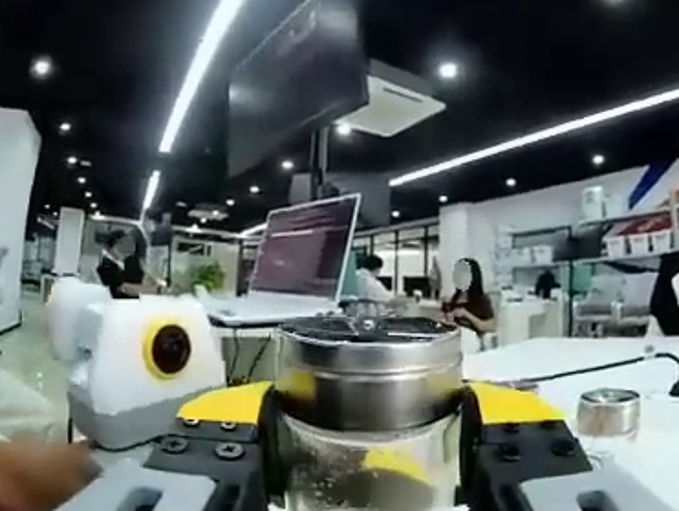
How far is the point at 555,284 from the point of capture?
4569 mm

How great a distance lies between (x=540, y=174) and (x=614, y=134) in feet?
4.533

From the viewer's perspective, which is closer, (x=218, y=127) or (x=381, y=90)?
(x=381, y=90)

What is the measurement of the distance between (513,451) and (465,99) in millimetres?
4033

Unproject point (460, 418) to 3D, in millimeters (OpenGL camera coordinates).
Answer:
(32, -45, -95)

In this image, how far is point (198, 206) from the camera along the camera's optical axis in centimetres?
603.5

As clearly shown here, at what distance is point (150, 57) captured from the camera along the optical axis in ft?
9.529

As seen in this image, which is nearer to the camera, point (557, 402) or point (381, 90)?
point (557, 402)

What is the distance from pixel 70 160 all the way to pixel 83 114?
171.7 centimetres

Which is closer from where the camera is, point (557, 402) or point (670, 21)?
point (557, 402)

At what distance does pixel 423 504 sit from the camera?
89 mm

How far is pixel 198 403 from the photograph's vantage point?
0.301 feet

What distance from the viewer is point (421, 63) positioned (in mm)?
3043

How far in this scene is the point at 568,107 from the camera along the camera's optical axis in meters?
3.407

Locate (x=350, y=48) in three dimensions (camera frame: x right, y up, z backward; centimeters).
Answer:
(1.6, 39.0, -65.8)

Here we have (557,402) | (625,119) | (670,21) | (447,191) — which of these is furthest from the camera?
(447,191)

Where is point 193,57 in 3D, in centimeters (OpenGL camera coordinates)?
(-114.6, 146.0, -251.0)

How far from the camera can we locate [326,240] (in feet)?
2.676

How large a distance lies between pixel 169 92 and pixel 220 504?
4217mm

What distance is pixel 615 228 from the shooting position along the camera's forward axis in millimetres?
4171

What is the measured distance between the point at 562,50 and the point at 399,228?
4.026 meters

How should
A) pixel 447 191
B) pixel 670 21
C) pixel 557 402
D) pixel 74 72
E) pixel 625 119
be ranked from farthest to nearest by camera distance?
pixel 447 191 → pixel 625 119 → pixel 74 72 → pixel 670 21 → pixel 557 402

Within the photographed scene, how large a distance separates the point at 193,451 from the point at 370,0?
115.79 inches
